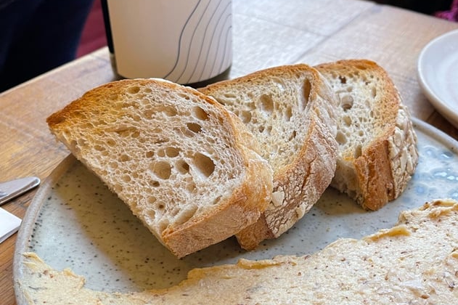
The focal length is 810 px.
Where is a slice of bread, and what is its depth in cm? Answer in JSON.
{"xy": [169, 160], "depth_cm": 39.8}
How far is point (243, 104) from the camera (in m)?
0.44
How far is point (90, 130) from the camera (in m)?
0.41
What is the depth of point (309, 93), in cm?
43.5
